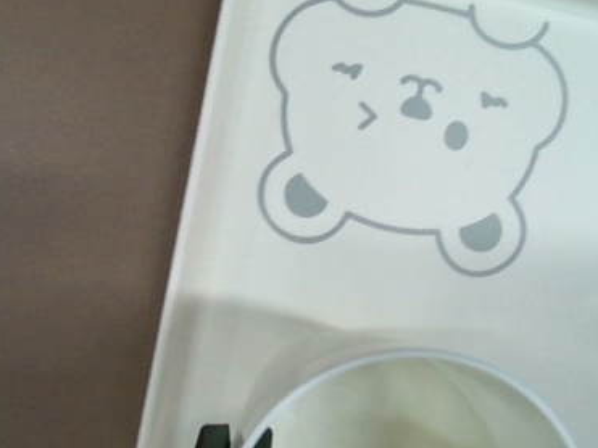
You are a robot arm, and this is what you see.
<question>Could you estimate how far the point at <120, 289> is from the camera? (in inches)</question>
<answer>8.2</answer>
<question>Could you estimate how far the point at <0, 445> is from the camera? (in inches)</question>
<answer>8.1</answer>
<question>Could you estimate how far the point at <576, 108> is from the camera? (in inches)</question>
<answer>8.7</answer>
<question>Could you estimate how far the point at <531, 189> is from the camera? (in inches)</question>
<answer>8.7</answer>
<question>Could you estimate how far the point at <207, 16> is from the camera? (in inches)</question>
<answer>8.3</answer>
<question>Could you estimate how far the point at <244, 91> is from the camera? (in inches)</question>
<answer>8.2</answer>
